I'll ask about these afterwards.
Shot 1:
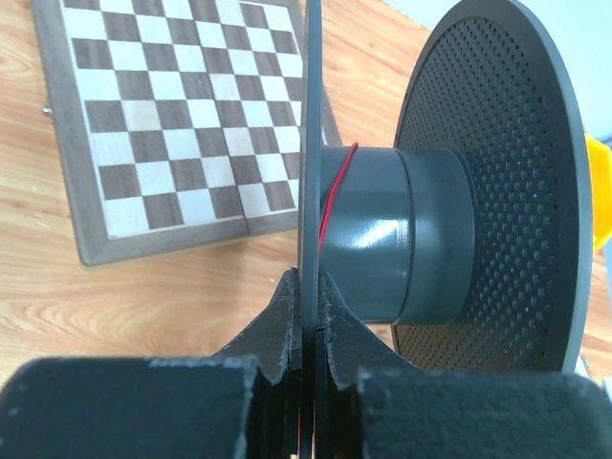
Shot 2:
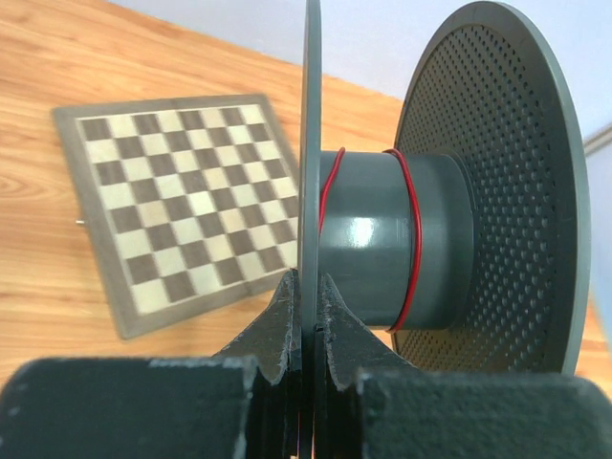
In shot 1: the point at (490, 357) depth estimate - 14.0 cm
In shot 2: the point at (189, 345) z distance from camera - 45.7 cm
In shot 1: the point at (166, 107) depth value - 39.2 cm
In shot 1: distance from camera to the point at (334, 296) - 11.7 cm
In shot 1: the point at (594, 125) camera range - 84.5 cm
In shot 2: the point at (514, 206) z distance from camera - 12.3 cm
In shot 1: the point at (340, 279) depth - 15.0 cm
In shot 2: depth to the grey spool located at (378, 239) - 14.8 cm
